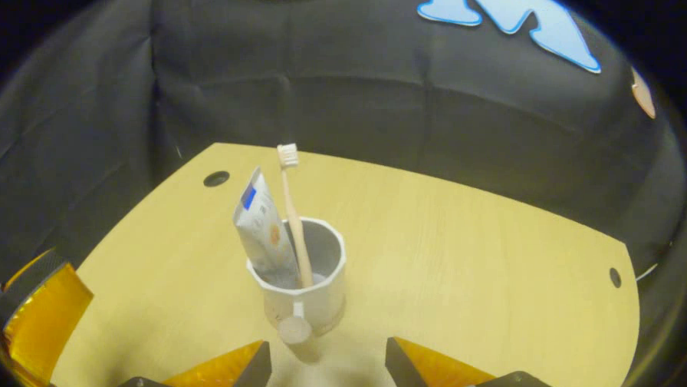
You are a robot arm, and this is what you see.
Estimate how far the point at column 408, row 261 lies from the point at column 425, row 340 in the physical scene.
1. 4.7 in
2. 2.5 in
1
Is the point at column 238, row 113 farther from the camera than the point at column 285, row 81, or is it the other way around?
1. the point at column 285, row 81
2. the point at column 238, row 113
2
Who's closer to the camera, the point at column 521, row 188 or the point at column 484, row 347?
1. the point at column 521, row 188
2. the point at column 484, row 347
2
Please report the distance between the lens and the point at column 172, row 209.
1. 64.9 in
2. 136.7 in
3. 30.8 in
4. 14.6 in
4
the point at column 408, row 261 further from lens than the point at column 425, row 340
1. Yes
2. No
1
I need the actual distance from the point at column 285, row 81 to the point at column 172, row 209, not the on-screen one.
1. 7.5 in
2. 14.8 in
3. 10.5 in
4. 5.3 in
2
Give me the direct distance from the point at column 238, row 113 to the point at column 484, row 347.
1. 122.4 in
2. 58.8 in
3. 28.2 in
3
